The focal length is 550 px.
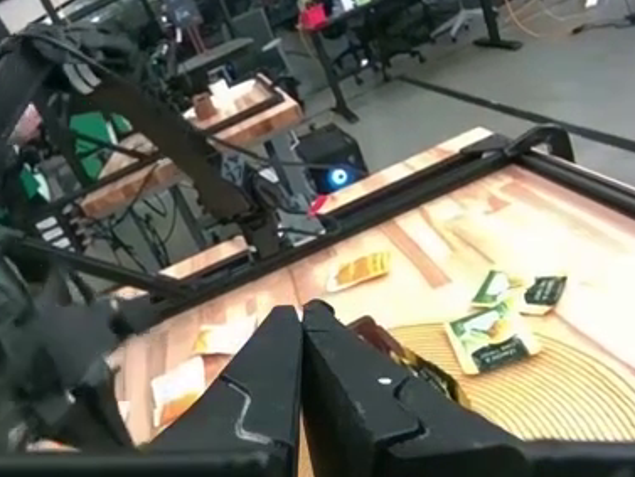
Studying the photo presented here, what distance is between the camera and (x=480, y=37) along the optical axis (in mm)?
5073

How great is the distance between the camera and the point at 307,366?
0.089m

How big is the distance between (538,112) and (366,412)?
3.423 m

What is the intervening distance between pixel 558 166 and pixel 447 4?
493.4cm

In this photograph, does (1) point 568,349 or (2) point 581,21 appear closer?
(1) point 568,349

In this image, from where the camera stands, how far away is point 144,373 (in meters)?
0.680

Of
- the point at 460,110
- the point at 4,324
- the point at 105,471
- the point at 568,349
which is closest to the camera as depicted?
the point at 105,471

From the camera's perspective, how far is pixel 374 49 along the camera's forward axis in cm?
511.4

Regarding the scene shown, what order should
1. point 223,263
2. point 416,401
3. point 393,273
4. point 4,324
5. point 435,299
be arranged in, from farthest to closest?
point 223,263 > point 393,273 > point 435,299 > point 4,324 > point 416,401

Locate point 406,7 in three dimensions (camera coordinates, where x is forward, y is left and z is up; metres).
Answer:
(5.038, -0.786, 2.070)

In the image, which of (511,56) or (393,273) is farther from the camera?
(511,56)

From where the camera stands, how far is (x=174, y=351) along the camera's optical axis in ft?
2.290

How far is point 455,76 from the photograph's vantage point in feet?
14.537

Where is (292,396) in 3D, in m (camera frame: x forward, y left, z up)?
(0.070, 0.003, -0.020)

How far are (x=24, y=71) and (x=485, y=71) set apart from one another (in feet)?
13.834

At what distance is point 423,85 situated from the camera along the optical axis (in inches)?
181.15

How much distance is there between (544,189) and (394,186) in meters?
0.220

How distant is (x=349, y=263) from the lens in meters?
0.725

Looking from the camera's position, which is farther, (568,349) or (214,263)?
(214,263)

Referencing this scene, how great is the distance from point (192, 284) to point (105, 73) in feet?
1.157

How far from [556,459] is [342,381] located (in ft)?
0.132

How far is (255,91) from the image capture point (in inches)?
75.90

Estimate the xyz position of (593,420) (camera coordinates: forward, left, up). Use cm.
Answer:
(40.5, -19.2, -12.7)
